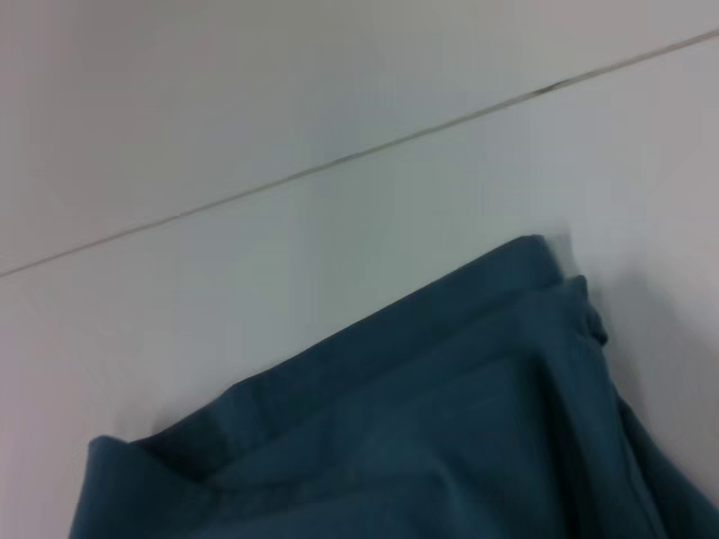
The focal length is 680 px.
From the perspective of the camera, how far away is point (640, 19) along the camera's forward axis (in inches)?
11.54

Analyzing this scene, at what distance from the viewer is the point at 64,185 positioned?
525mm

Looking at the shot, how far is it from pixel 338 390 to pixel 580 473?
112mm

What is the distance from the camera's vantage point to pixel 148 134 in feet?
1.589

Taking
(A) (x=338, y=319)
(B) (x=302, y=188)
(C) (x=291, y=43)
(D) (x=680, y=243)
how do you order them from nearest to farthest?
1. (D) (x=680, y=243)
2. (A) (x=338, y=319)
3. (B) (x=302, y=188)
4. (C) (x=291, y=43)

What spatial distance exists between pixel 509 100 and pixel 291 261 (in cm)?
13.6

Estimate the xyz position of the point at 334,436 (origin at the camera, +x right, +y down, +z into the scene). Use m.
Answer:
(-0.014, 0.071, 0.296)

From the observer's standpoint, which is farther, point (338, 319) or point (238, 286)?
point (238, 286)

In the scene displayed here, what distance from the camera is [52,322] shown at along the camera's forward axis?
1.526 ft

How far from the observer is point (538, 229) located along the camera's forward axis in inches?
11.15

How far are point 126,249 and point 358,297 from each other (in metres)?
0.198

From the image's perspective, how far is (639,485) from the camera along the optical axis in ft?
0.724

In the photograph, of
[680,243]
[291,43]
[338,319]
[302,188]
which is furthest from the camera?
[291,43]

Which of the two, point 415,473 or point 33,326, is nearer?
point 415,473

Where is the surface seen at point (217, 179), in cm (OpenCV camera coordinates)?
(-9.2, -5.8, 42.1)

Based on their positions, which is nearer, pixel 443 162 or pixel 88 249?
pixel 443 162

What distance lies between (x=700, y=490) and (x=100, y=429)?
1.030 feet

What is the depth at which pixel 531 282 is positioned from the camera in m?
0.273

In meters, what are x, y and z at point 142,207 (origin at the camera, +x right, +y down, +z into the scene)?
(-0.149, -0.044, 0.456)

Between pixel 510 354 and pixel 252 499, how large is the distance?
0.134 m

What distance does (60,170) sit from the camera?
0.538m

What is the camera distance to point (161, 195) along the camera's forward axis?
449 millimetres

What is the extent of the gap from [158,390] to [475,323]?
0.638 feet
